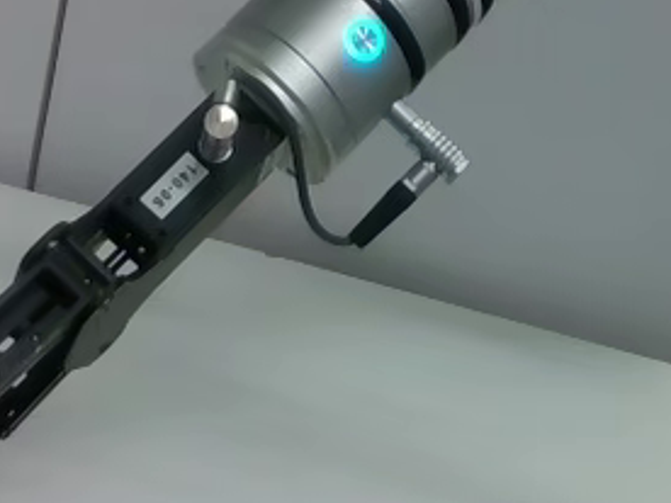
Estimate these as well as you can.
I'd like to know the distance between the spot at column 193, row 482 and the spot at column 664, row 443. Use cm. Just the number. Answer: 24.4
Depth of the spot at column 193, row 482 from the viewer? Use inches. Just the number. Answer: 20.1
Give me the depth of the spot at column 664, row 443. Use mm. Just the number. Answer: 657
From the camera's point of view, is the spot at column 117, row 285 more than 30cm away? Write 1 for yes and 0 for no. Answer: 1
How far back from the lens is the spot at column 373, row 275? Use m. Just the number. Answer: 0.804
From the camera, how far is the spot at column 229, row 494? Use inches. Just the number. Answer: 20.1
